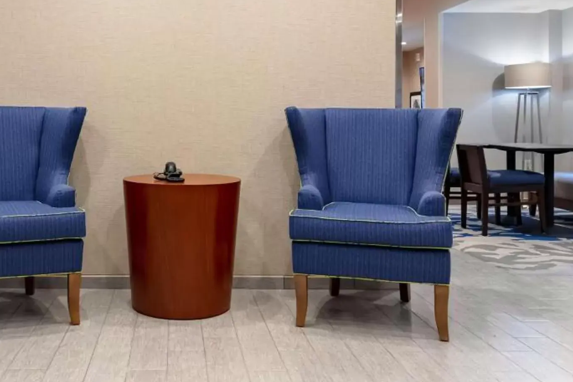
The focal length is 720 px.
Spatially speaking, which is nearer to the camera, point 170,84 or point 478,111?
point 170,84

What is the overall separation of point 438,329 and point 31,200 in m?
2.26

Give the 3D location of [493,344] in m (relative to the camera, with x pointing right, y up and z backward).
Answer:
(0.91, -0.69, -3.41)

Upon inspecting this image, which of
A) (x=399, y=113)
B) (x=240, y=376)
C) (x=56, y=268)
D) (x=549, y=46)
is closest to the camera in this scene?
(x=240, y=376)

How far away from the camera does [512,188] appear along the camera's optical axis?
7325 mm

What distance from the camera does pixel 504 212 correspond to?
9.31m

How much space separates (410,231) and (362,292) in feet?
3.75

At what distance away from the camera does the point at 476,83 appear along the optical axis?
1033 centimetres

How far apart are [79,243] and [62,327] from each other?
0.42m

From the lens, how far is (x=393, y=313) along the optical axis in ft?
13.0

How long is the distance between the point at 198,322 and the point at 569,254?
366cm

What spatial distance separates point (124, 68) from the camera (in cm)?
428

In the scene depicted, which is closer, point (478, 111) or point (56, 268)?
point (56, 268)

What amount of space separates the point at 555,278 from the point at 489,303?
103 cm

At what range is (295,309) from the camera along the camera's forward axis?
383cm

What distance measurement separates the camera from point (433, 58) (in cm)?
977

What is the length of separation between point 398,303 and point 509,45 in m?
7.04

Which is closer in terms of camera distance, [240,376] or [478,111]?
[240,376]

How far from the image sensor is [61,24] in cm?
420

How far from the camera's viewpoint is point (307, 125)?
413cm

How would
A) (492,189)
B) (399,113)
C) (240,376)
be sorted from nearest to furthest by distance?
(240,376) → (399,113) → (492,189)

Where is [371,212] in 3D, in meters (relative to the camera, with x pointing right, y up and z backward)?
(0.40, -0.11, -3.65)

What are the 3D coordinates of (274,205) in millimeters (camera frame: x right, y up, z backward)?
(-86, -89, -4453)
